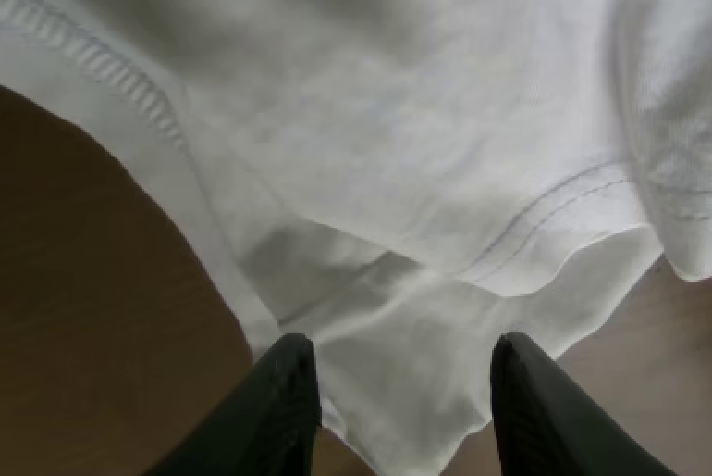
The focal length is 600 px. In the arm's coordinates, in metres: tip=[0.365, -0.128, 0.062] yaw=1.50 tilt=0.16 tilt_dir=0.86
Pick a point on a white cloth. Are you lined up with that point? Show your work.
White cloth: pixel (444, 45)
Where the gripper would land: (370, 176)
Error right in the picture ≈ 0.016 m
Error up in the picture ≈ 0.031 m
Picture right, in the arm's axes = (cos(yaw), sin(yaw)) = (cos(1.50), sin(1.50)) = (0.071, 0.997)
Picture up, in the arm's axes = (-sin(yaw), cos(yaw)) = (-0.997, 0.071)
Move = error right · picture right + error up · picture up = 0.016 · (0.071, 0.997) + 0.031 · (-0.997, 0.071) = (-0.030, 0.018) m
Target = tip + move = (0.365, -0.128) + (-0.030, 0.018) = (0.335, -0.110) m
Length of the move = √((-0.030)² + 0.018²) = 0.035 m
Lined up (within 0.02 m)? 0.035 ≥ 0.02, so no
